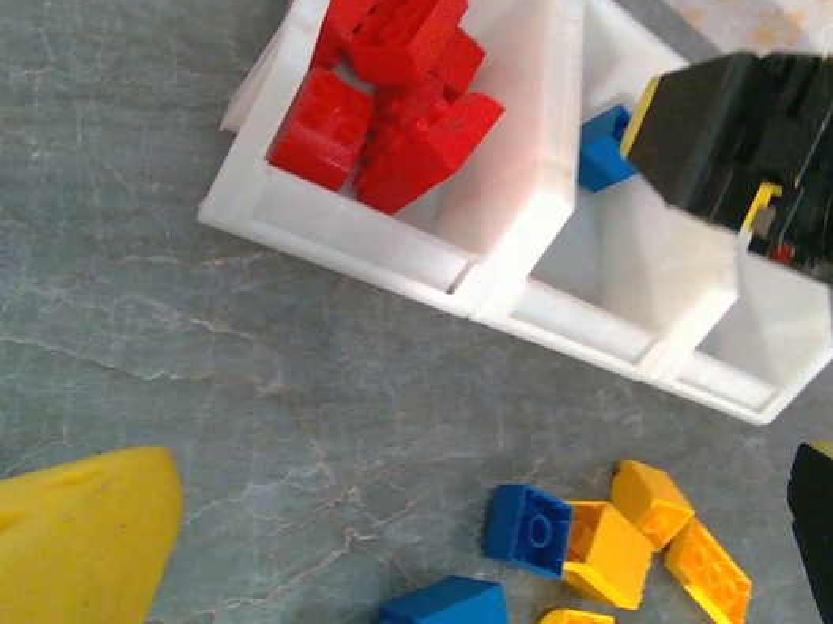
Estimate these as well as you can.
**Question:** Looking at the image, is the red lego @ (320, 141) situated on the gripper's left or right?
1) left
2) right
**Answer:** 1)

**Question:** What's the remaining forward stroke to the red lego @ (320, 141)?
1) 0.329 meters
2) 0.189 meters
**Answer:** 2)

